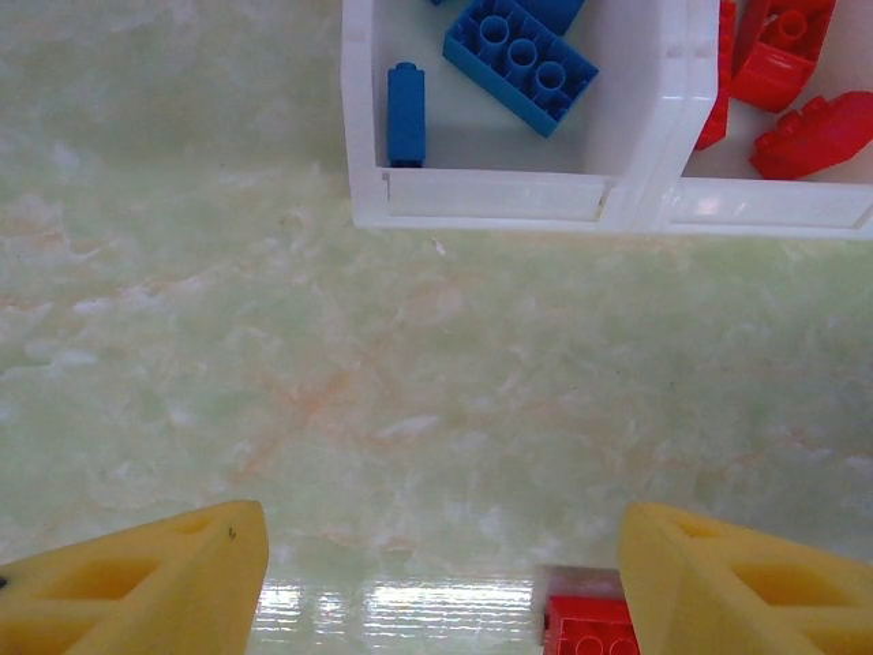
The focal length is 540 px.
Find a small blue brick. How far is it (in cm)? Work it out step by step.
Position in the image: (407, 133)
Edges: (388, 115), (424, 115)
Apparent span = 424 - 388 = 36 px
True span ≈ 1.5 cm
Depth = focal length · true span / apparent span = 540 · 1.5 / 36 = 22.5 cm
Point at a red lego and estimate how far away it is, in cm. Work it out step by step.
Position in the image: (780, 37)
Edges: (737, 34), (817, 60)
Apparent span = √((817 - 737)² + (60 - 34)²) = 84 px
True span ≈ 3.8 cm
Depth = focal length · true span / apparent span = 540 · 3.8 / 84 = 24.4 cm
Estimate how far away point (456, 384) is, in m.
0.26
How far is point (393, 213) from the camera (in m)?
0.22
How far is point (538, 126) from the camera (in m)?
0.25
